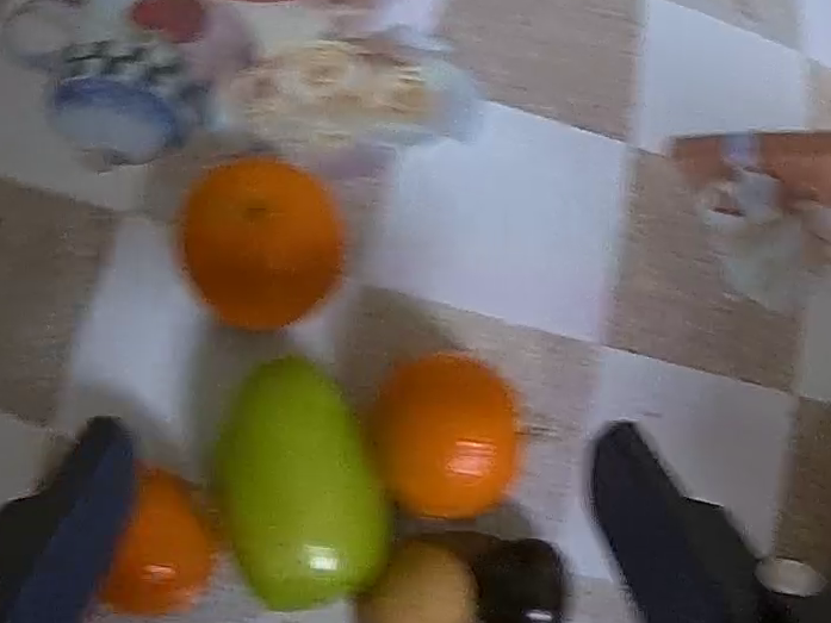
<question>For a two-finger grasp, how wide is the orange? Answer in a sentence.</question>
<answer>The real width of the orange is roughly 0.032 m.</answer>
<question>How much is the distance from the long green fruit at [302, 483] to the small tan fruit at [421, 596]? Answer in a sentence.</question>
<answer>The straight-line distance between the long green fruit at [302, 483] and the small tan fruit at [421, 596] is 0.039 m.</answer>
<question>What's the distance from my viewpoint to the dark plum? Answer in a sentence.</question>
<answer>The dark plum lies at roughly 0.146 m from the camera.</answer>
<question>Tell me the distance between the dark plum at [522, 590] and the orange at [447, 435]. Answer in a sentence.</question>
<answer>The Euclidean distance from the dark plum to the orange measures 0.042 m.</answer>
